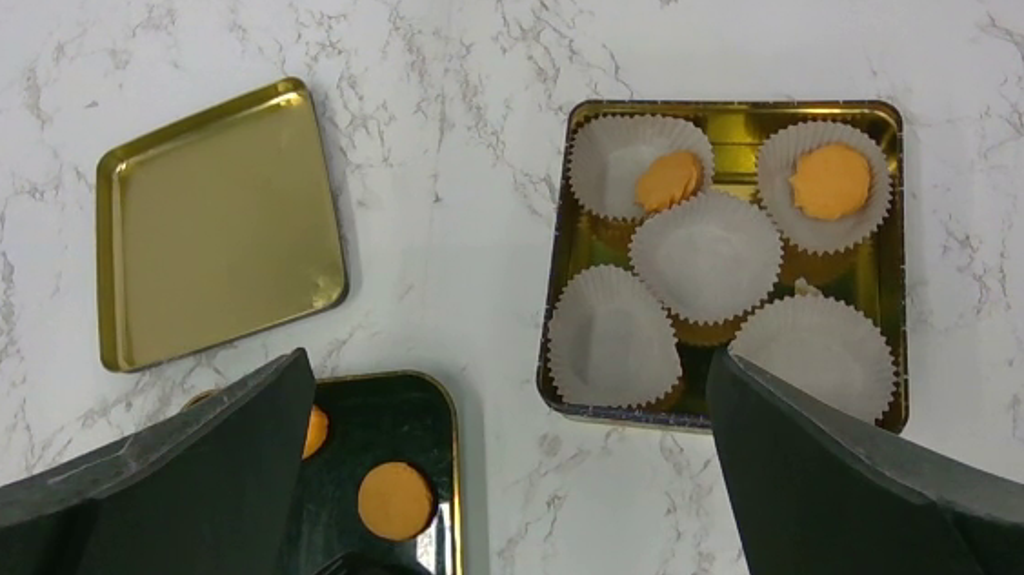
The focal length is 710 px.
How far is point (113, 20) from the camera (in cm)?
58.1
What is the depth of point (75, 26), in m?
0.589
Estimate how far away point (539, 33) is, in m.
0.480
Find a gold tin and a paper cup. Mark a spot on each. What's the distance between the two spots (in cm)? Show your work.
Gold tin: pixel (217, 217), depth ≈ 49.3 cm
Paper cup: pixel (613, 355), depth ≈ 37.3 cm
Gap across the image ≈ 27.2 cm
Depth gap = 49.3 - 37.3 = 12.0 cm
Distance = √(gap across the image² + depth gap²) = √(27.2² + 12.0²) = 29.7 cm
